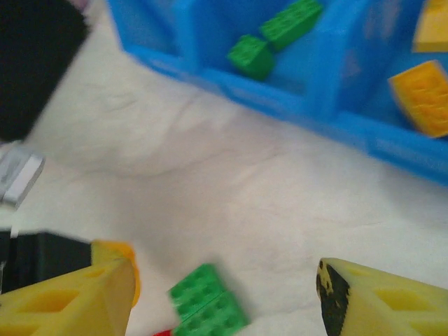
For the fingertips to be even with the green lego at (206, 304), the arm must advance 10 centimeters.
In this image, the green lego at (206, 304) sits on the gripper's left.
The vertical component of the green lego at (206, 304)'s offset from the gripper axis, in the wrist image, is 14 centimeters down.
